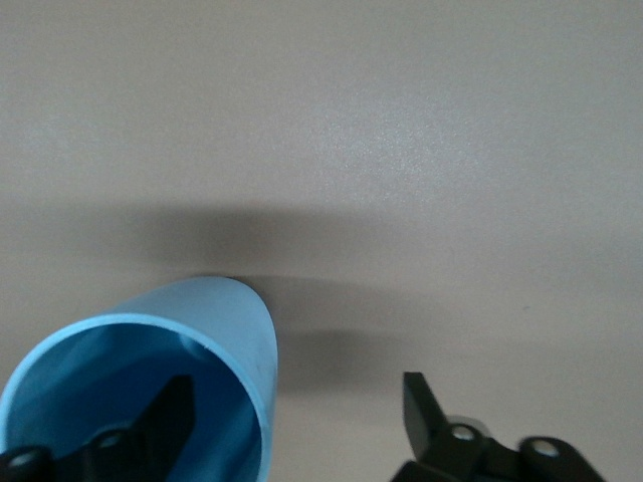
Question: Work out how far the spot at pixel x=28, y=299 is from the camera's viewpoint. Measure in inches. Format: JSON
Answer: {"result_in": 7.9}

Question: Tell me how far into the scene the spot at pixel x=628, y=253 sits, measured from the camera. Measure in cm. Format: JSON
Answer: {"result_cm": 19.6}

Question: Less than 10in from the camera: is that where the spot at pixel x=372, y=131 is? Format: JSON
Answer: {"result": true}

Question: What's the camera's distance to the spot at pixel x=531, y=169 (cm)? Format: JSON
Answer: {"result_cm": 19.2}

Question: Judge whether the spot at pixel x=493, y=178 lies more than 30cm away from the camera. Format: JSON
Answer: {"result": false}

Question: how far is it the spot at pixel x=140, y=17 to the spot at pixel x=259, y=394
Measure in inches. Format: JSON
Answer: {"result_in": 7.0}

